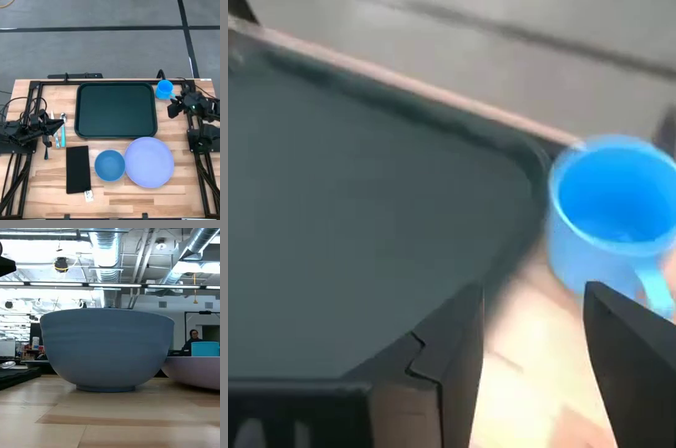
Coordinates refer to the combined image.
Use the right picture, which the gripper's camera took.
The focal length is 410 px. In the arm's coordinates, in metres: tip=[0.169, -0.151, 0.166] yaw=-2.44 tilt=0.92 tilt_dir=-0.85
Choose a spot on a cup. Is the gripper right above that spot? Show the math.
Cup: pixel (619, 212)
Where the gripper would land: (520, 405)
Offset right in the picture ≈ 0.080 m
Offset up in the picture ≈ 0.137 m
Picture right, in the arm's axes = (cos(yaw), sin(yaw)) = (cos(-2.44), sin(-2.44)) = (-0.764, -0.645)
Picture up, in the arm's axes = (-sin(yaw), cos(yaw)) = (0.645, -0.764)
Move = offset right × picture right + offset up × picture up = 0.080 × (-0.764, -0.645) + 0.137 × (0.645, -0.764) = (0.027, -0.156) m
Target = tip + move = (0.169, -0.151) + (0.027, -0.156) = (0.196, -0.307) m
Distance to move = √(0.027² + (-0.156)²) = 0.158 m
Lined up (within 0.02 m)? 0.158 ≥ 0.02, so no
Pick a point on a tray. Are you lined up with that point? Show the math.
Tray: pixel (283, 212)
Where the gripper would land: (520, 405)
Offset right in the picture ≈ -0.209 m
Offset up in the picture ≈ 0.161 m
Picture right, in the arm's axes = (cos(yaw), sin(yaw)) = (cos(-2.44), sin(-2.44)) = (-0.764, -0.645)
Picture up, in the arm's axes = (-sin(yaw), cos(yaw)) = (0.645, -0.764)
Move = offset right × picture right + offset up × picture up = -0.209 × (-0.764, -0.645) + 0.161 × (0.645, -0.764) = (0.264, 0.012) m
Target = tip + move = (0.169, -0.151) + (0.264, 0.012) = (0.433, -0.139) m
Distance to move = √(0.264² + 0.012²) = 0.264 m
Lined up (within 0.02 m)? 0.264 ≥ 0.02, so no
